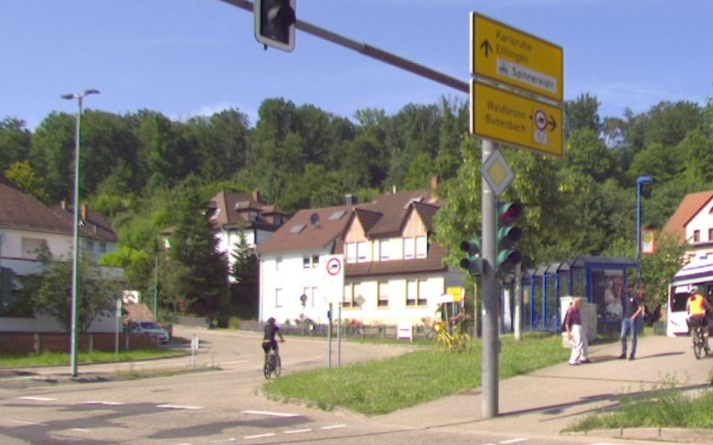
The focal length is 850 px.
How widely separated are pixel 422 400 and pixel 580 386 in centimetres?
361

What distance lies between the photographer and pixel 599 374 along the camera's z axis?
19.5 m

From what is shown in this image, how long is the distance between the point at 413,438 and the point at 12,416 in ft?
36.2

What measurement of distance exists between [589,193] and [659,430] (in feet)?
56.8

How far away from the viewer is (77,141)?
3007cm

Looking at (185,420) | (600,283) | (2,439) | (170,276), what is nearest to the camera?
(2,439)

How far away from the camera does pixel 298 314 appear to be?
65.0m

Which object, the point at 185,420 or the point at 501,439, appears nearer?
the point at 501,439

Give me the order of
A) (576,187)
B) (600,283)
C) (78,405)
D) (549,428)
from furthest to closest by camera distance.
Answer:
1. (600,283)
2. (576,187)
3. (78,405)
4. (549,428)

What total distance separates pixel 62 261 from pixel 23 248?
2.44 metres

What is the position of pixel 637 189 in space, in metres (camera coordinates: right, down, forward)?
(9.24, -1.13, 27.31)

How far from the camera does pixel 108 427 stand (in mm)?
16094

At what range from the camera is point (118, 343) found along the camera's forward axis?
5316 cm

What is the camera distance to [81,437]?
1471cm

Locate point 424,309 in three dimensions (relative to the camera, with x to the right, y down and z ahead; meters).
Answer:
(4.83, 5.94, 59.95)

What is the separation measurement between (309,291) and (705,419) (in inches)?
2303

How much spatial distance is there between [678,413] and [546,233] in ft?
50.1

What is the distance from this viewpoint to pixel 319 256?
67805 millimetres

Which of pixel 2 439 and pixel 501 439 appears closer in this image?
pixel 501 439

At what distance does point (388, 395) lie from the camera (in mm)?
17621

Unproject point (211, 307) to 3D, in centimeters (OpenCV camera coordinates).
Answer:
(-1316, 775, 8127)

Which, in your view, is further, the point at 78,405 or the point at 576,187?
the point at 576,187

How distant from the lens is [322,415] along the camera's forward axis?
16.0 meters
